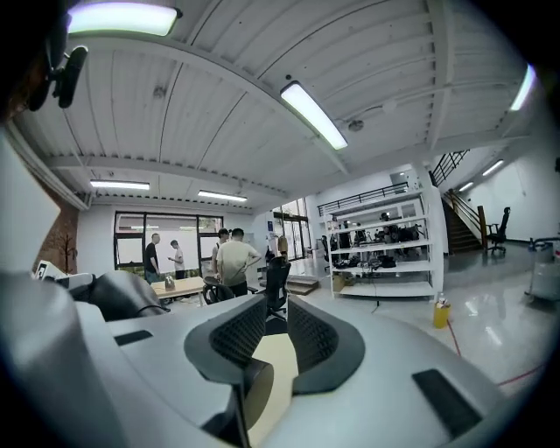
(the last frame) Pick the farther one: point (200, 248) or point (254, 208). point (254, 208)
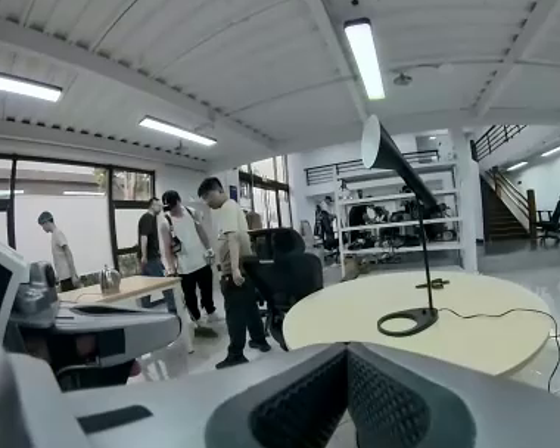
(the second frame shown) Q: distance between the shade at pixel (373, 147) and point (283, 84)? 264 cm
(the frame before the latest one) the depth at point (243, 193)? 381 cm
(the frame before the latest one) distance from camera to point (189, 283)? 207 cm
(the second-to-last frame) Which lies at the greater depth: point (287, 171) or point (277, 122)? point (287, 171)
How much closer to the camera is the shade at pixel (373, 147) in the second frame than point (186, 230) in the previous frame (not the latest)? 344 cm
